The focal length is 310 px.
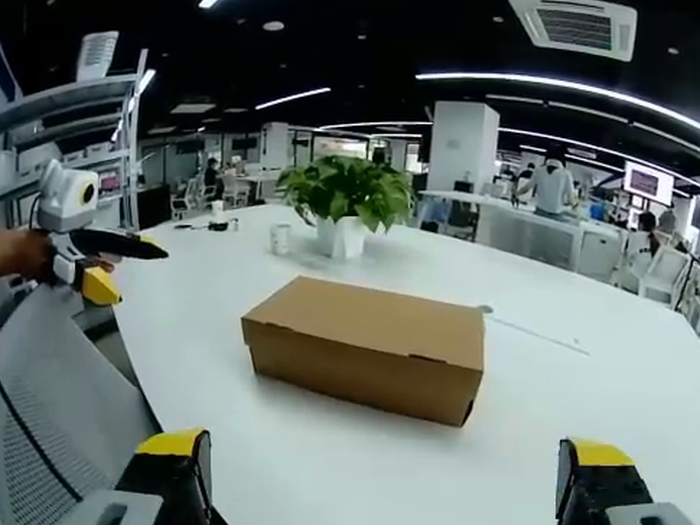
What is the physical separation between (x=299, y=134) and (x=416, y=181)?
259.3 cm

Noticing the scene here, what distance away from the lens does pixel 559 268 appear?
0.935 m

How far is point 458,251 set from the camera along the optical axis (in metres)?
1.038

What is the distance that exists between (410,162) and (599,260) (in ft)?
14.061

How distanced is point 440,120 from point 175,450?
622.8 centimetres

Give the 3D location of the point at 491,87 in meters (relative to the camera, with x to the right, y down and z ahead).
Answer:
(2.304, -3.125, 4.230)

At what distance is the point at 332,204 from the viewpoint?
2.429 feet

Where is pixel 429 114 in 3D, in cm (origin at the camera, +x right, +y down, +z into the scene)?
(149.9, -301.8, 547.5)

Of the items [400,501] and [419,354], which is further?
[419,354]

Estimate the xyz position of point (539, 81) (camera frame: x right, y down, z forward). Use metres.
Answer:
(2.436, -2.585, 3.025)

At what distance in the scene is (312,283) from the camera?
475 mm

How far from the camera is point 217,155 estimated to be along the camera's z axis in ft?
19.823

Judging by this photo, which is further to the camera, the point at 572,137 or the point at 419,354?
the point at 572,137

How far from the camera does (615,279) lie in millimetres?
2049

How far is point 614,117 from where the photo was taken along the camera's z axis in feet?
11.007

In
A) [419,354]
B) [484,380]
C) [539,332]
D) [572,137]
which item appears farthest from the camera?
[572,137]

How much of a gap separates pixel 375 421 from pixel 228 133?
23.159 ft

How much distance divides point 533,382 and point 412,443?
22.4 centimetres

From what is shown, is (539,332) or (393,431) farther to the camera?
(539,332)

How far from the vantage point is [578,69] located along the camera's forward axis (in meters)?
2.436

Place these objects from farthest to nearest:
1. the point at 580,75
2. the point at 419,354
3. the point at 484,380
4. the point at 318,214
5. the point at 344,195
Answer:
the point at 580,75, the point at 318,214, the point at 344,195, the point at 484,380, the point at 419,354

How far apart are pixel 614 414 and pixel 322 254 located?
2.763 ft

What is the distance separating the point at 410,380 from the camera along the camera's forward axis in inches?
12.03
